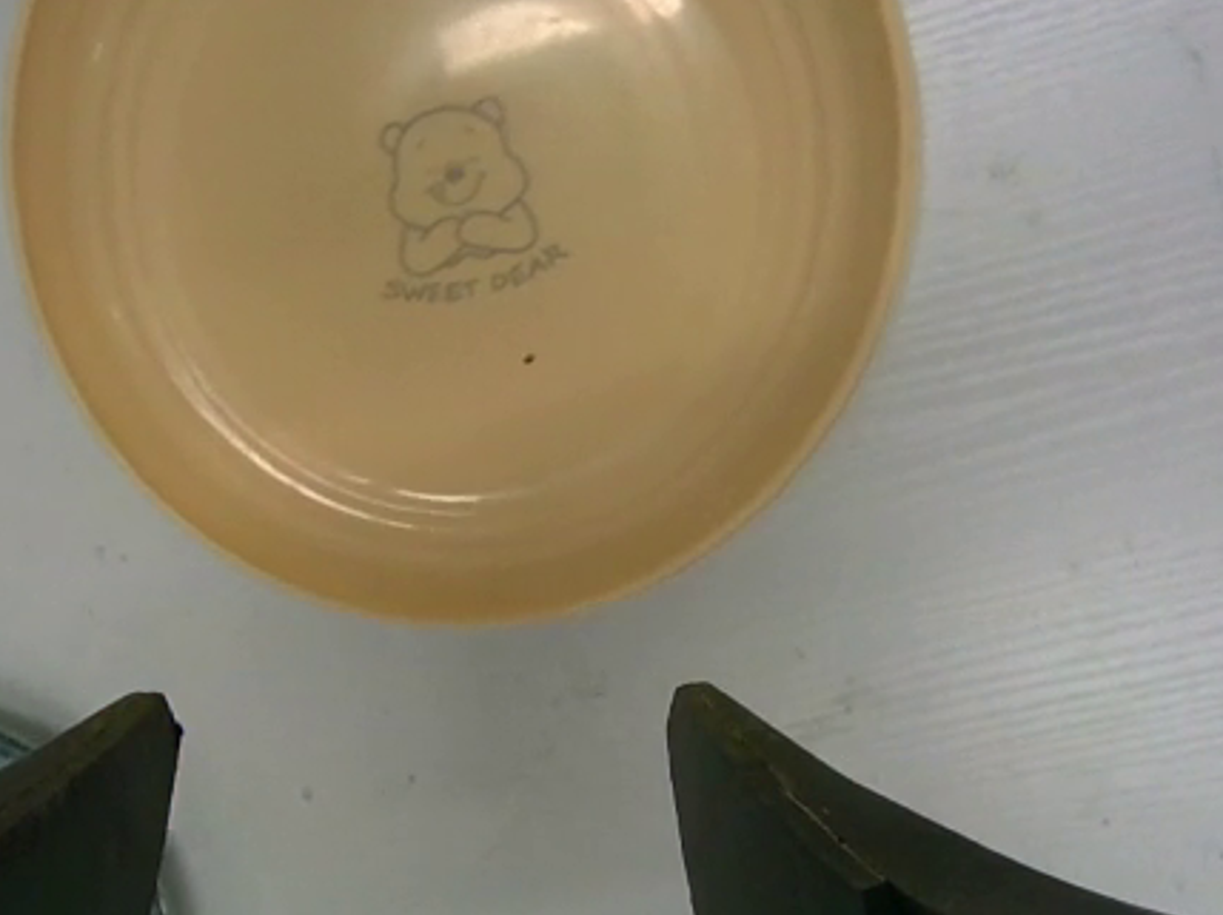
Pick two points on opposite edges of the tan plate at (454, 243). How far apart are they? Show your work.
True size ≈ 19.5 cm
Edges: (21, 246), (905, 246)
Apparent size = 905 - 21 = 884 px
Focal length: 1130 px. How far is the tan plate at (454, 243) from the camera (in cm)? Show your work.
Depth = focal length * true size / apparent size = 1130 * 19.5 / 884 = 24.9 cm
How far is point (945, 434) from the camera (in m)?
0.265
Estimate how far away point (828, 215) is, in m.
0.244
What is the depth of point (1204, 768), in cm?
27.3
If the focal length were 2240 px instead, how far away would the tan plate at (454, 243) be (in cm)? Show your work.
Depth = focal length * true size / apparent size = 2240 * 19.5 / 884 = 49.4 cm
